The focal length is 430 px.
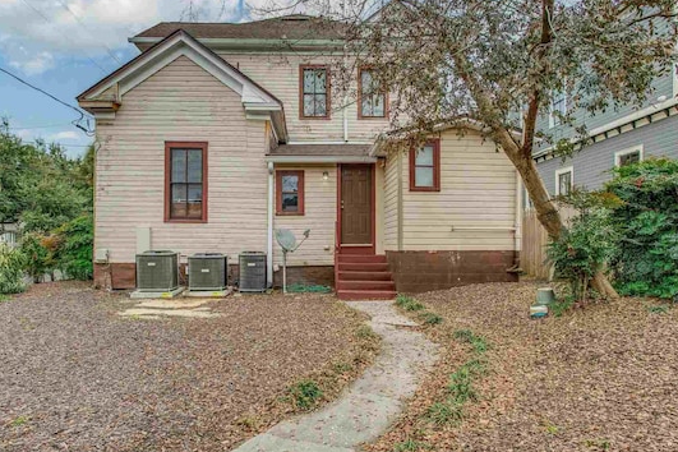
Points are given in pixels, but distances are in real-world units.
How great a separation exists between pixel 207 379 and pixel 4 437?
1538mm

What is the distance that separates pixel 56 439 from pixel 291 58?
11964 millimetres

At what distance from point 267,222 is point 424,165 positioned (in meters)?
3.92

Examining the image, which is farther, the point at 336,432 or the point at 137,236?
the point at 137,236

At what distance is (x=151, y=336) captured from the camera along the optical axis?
5.45 meters

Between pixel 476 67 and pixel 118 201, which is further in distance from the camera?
pixel 118 201

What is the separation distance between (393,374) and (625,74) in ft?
14.3

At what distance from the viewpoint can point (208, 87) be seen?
405 inches

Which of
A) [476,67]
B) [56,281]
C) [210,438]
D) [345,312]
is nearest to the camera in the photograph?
[210,438]

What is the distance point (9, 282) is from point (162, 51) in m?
6.22

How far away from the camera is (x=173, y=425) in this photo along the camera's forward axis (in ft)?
9.68

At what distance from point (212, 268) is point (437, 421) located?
24.4ft

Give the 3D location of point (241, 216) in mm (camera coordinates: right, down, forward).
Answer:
(-2354, -224, 10351)

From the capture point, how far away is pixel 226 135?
33.8ft

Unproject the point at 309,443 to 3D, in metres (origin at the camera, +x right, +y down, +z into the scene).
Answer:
(-0.20, 1.45, 2.82)

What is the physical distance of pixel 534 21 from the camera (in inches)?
216

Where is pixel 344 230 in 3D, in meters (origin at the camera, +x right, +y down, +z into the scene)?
(0.12, 0.13, 11.14)

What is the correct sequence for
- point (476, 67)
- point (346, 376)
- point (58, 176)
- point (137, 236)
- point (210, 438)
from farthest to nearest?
1. point (58, 176)
2. point (137, 236)
3. point (476, 67)
4. point (346, 376)
5. point (210, 438)

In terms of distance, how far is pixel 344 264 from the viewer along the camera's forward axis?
33.3 feet

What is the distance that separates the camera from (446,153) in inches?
377

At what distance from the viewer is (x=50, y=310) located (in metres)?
7.08

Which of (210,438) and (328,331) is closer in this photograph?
(210,438)

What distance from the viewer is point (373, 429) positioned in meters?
3.08
